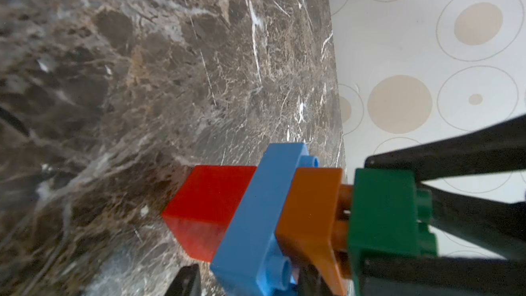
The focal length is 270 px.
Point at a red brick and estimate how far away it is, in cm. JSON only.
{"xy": [207, 208], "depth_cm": 11.6}
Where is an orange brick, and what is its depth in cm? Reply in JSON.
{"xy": [313, 215], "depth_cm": 9.3}
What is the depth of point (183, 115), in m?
0.138
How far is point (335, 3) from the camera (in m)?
0.496
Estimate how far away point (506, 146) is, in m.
0.081
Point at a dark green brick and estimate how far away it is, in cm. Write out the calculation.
Position in the image: (384, 215)
Endpoints: (347, 235), (428, 226)
Span in pixels = sqrt((428 - 347)**2 + (235 - 226)**2) = 81 px
Real span ~ 2.7 cm
Depth = focal length * real span / span in pixels = 270 * 2.7 / 81 = 9.0 cm
